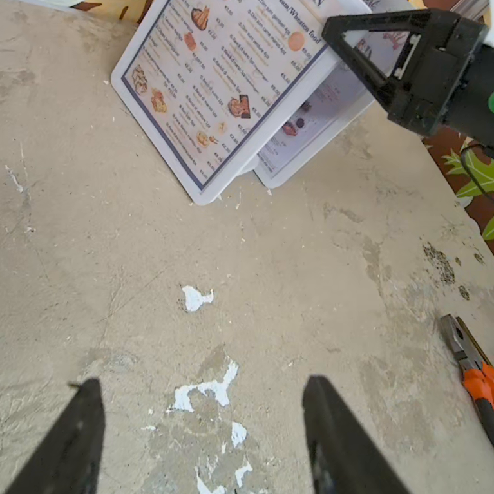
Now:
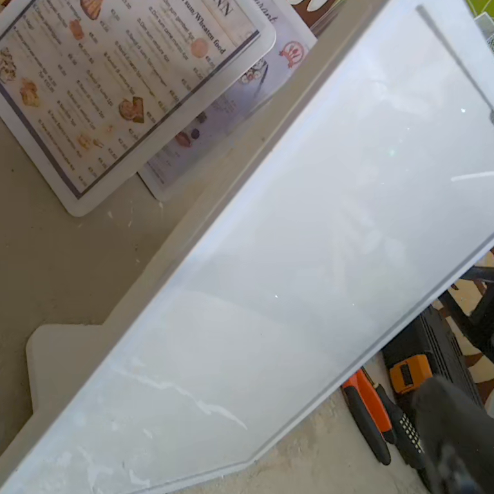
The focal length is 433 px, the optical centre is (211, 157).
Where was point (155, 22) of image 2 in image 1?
[254, 24]
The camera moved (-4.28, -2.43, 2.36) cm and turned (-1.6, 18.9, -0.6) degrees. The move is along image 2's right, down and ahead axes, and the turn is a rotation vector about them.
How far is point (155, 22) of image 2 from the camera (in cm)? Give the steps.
In image 1: (254, 24)
Lens distortion: small, but non-square pixels can throw off triangulation
Estimated depth ≈ 33.4 cm
